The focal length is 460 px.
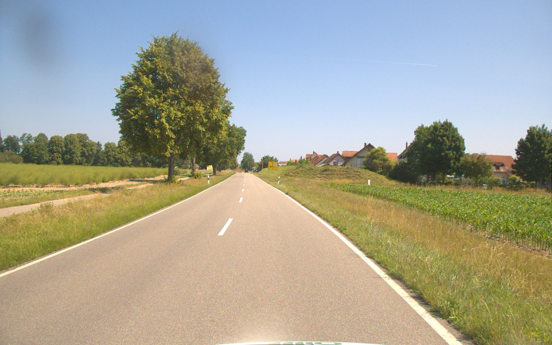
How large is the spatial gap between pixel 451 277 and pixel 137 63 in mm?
34833

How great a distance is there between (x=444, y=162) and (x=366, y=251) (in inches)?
2862

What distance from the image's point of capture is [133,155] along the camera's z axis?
3661cm

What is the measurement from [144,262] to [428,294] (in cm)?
480

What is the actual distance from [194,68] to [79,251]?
101ft

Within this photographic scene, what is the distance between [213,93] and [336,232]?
93.7 feet

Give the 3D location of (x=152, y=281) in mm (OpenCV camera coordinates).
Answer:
(-1806, 1497, 6550)

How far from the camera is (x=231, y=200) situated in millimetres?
24706

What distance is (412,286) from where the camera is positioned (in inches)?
244

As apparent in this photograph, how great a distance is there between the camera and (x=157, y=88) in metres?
36.6

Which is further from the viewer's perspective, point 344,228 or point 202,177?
point 202,177

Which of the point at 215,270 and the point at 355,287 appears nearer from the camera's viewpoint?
the point at 355,287

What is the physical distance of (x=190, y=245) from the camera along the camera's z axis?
9.71m

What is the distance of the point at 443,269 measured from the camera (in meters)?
6.77

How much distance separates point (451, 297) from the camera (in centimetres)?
510

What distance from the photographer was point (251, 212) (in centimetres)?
1731

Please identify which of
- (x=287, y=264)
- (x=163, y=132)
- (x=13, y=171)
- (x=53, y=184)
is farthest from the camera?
(x=13, y=171)

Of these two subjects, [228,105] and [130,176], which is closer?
[228,105]

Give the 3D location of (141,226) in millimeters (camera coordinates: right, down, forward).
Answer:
(-3966, 1536, 13222)

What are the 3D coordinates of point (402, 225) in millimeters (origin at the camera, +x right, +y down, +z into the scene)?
(3270, 1432, 12502)

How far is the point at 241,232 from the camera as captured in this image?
38.2ft

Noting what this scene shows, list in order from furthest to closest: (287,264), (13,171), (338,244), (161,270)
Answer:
(13,171) → (338,244) → (287,264) → (161,270)

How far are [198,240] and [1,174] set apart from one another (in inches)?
1812
